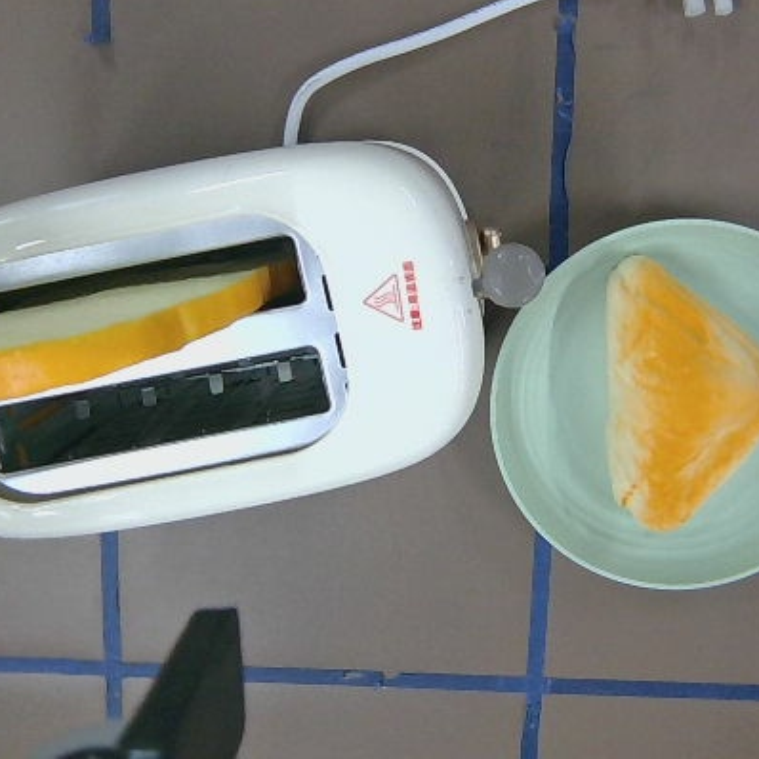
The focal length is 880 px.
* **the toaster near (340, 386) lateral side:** Left
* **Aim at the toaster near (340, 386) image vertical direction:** Up
